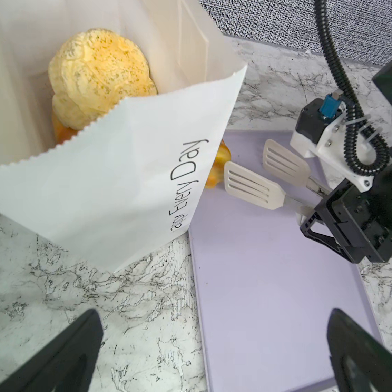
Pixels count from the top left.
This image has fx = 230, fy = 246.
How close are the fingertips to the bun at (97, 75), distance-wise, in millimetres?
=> 192
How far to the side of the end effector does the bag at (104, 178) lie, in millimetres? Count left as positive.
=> 48
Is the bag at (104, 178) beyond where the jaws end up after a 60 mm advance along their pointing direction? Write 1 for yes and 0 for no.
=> 0
